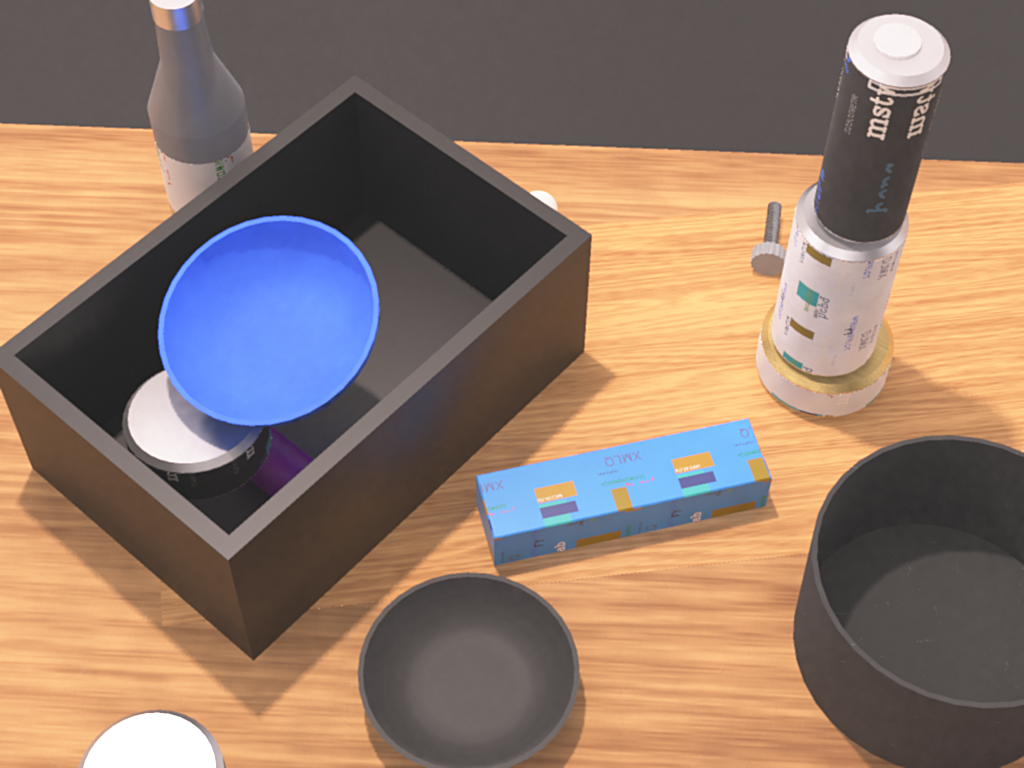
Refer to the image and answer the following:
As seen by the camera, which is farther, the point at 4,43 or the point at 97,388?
the point at 4,43

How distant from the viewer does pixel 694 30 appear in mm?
2341

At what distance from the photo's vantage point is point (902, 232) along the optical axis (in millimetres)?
1036

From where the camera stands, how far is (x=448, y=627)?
41.53 inches

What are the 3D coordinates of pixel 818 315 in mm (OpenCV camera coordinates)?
(184, -41, 1074)

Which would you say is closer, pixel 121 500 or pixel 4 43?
pixel 121 500

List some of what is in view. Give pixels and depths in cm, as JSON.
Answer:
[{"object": "can", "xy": [879, 132], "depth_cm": 95.0}, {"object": "bolt", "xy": [770, 249], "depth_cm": 119.9}]

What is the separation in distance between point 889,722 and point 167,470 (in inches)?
17.00

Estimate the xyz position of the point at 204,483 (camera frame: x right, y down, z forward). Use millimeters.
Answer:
(-180, 58, 1047)

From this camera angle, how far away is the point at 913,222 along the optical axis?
124.3 cm

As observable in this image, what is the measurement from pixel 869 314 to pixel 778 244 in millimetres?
142

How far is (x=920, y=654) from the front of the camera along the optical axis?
1.049 metres

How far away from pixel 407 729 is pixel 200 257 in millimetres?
305

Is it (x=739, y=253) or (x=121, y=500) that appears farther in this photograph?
(x=739, y=253)

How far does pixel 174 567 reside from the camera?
1.037 metres

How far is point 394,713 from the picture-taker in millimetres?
1019

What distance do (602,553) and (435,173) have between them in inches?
10.40

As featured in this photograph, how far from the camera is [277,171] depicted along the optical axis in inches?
44.46
